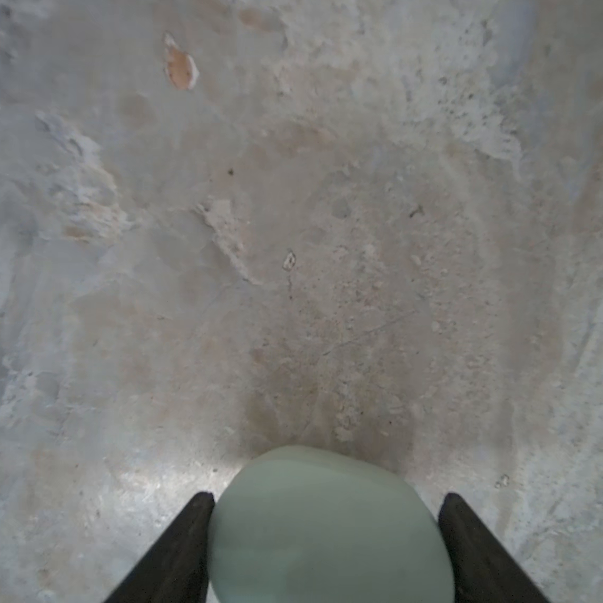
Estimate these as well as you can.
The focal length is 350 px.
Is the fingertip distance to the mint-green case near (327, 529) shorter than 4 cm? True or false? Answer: true
